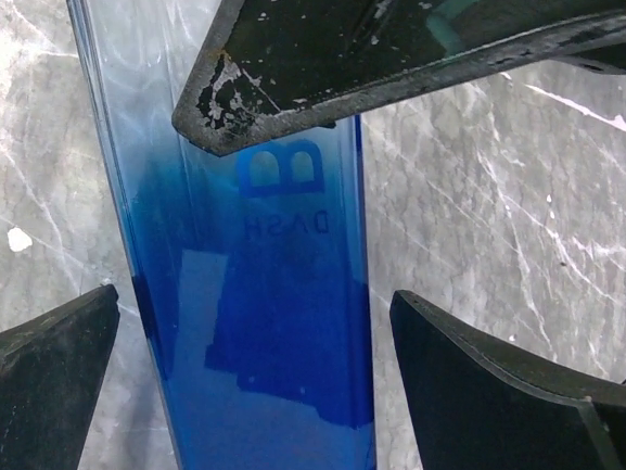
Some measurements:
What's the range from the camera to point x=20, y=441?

About 89 millimetres.

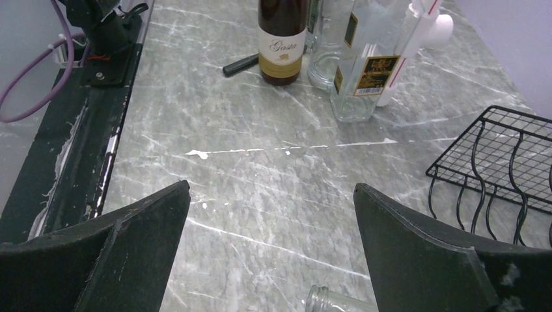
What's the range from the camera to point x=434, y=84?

About 525 millimetres.

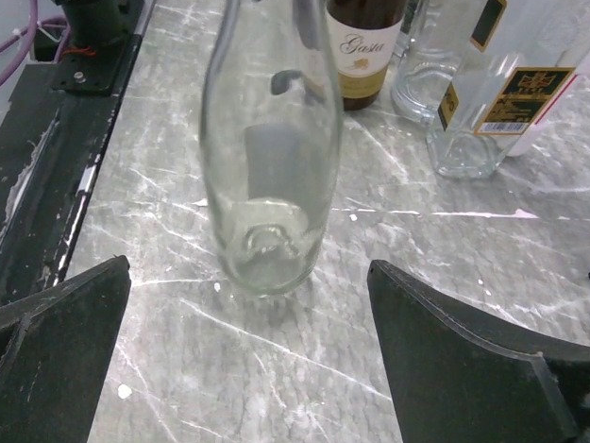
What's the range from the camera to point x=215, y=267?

About 356 millimetres.

